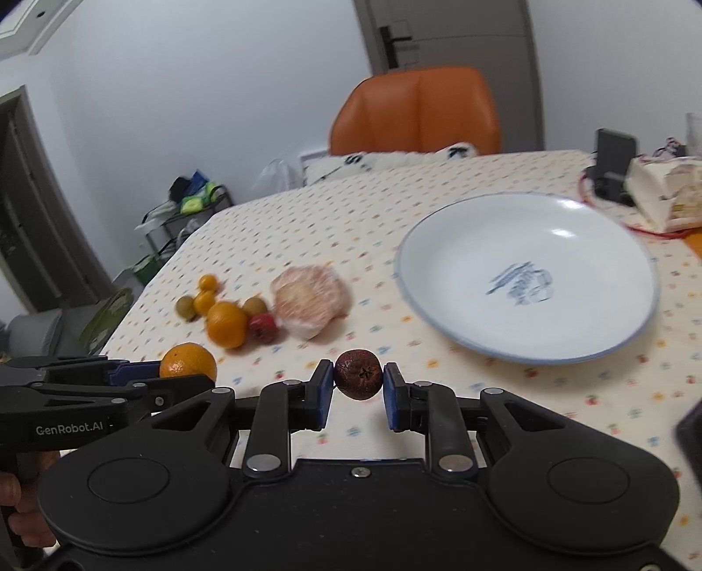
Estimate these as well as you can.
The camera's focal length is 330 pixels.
Prompt: closest to cam between the white round plate located at [531, 233] and the spot at pixel [337, 168]?
Response: white round plate located at [531, 233]

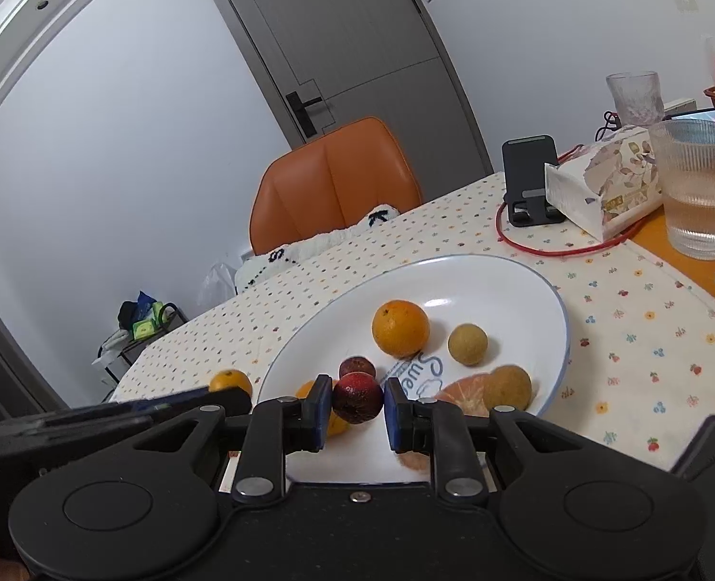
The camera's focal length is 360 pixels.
Prompt: closest to cam between the small orange located at [230, 382] and the spot at pixel [149, 236]?
Response: small orange located at [230, 382]

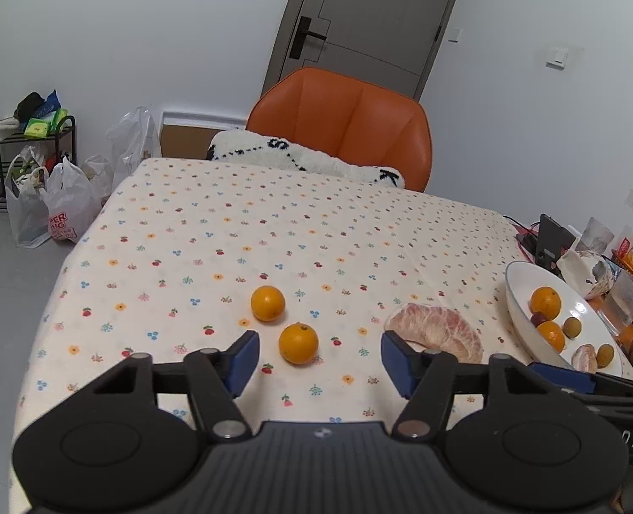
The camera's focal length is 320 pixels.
Prompt: closest to cam between the tablecloth located at [283, 234] and the spot at pixel [147, 51]?
Response: tablecloth located at [283, 234]

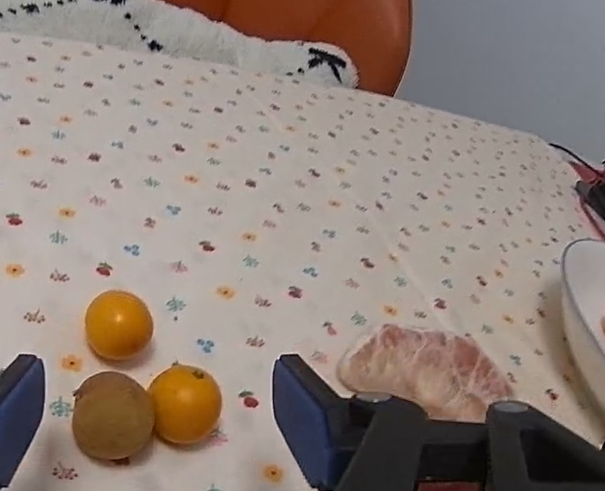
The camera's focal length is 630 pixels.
Prompt: closest to cam between the spot at pixel [450, 437] and the spot at pixel [220, 173]?
Response: spot at pixel [450, 437]

